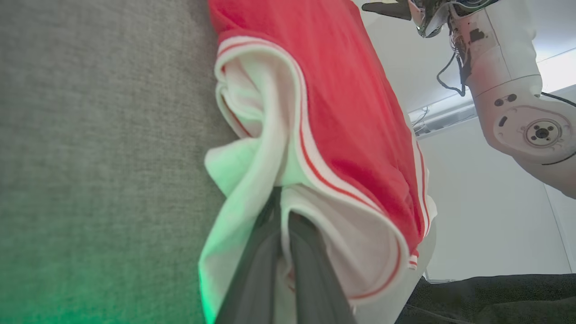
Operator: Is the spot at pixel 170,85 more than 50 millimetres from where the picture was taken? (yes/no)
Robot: Yes
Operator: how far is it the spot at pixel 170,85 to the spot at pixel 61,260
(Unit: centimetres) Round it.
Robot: I get 6 centimetres.
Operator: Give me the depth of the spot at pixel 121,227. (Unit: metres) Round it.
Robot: About 0.06 metres.
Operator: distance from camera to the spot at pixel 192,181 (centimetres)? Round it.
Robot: Depth: 8 centimetres.
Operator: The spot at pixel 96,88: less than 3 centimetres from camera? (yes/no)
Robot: No
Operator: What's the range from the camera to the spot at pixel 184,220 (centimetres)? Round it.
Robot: I'd estimate 8 centimetres.
